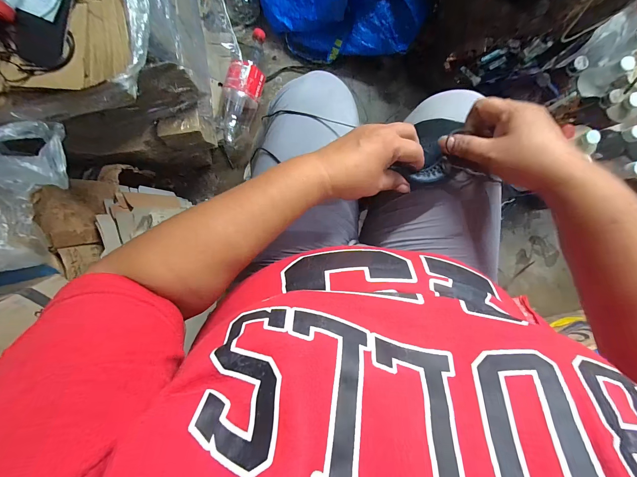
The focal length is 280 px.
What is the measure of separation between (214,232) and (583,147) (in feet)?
2.60

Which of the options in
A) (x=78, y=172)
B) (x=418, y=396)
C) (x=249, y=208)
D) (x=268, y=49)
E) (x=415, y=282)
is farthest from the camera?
(x=268, y=49)

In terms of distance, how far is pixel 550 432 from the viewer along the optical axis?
0.13m

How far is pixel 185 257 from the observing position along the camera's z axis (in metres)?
0.23

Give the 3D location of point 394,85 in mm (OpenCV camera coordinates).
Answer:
(205, -414, 766)

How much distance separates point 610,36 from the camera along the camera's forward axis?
0.58 m

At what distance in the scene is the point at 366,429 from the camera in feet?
0.41

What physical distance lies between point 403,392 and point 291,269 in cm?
14.0

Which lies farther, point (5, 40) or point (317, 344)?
point (5, 40)

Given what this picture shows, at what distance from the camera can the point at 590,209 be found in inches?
9.23

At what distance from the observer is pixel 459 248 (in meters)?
0.34

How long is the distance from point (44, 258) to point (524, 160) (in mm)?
588

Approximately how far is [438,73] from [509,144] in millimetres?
553

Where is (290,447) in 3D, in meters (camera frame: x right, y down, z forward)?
(-0.012, 0.089, 0.120)

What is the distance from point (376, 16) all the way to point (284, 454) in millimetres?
802

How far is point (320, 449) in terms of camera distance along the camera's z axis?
0.12 metres

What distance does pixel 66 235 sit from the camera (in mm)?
436

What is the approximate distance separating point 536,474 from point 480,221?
0.879 feet

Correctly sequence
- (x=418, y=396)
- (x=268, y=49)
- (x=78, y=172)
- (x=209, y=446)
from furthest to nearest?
(x=268, y=49) > (x=78, y=172) > (x=418, y=396) > (x=209, y=446)

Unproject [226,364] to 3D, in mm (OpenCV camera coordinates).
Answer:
(-46, 64, 142)

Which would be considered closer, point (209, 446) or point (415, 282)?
point (209, 446)

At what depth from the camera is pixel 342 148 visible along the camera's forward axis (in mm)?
275

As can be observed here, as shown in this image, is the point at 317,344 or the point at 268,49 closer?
the point at 317,344
